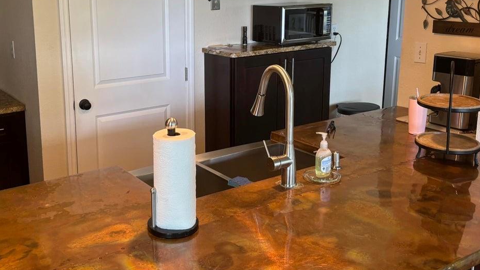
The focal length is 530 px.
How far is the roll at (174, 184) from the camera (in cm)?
165.1
